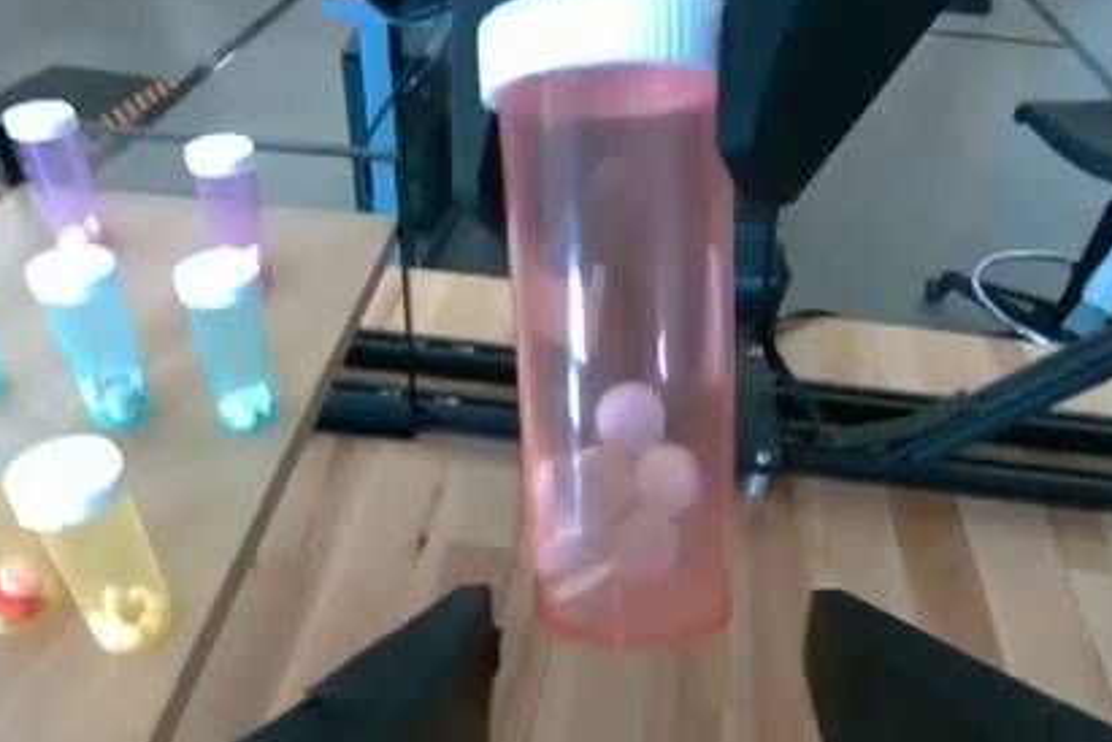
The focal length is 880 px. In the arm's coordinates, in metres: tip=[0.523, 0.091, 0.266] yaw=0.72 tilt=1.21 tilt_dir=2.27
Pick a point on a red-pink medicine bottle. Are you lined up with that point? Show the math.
Red-pink medicine bottle: at (623, 364)
Spot straight below the gripper: (668, 631)
Error right in the picture ≈ -0.008 m
Error up in the picture ≈ 0.002 m
Picture right, in the arm's axes = (cos(yaw), sin(yaw)) = (cos(0.72), sin(0.72)) = (0.752, 0.659)
Picture up, in the arm's axes = (-sin(yaw), cos(yaw)) = (-0.659, 0.752)
Move = error right * picture right + error up * picture up = -0.008 * (0.752, 0.659) + 0.002 * (-0.659, 0.752) = (-0.007, -0.004) m
New position = tip + move = (0.523, 0.091) + (-0.007, -0.004) = (0.516, 0.087) m
Distance to move = sqrt((-0.007)^2 + (-0.004)^2) = 0.008 m
Lined up (within 0.02 m)? 0.008 < 0.02, so yes
